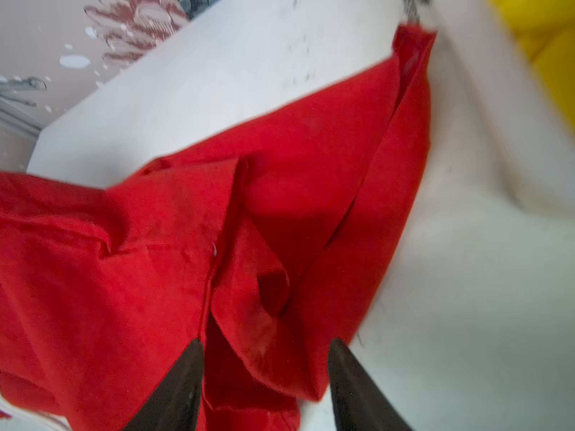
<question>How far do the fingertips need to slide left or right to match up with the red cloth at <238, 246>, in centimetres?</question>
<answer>left: 1.8 centimetres</answer>
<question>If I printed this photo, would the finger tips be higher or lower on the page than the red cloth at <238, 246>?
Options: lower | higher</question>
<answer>lower</answer>
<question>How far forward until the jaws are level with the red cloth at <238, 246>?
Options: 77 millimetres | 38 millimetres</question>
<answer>77 millimetres</answer>
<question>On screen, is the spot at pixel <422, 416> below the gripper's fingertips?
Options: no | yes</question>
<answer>yes</answer>
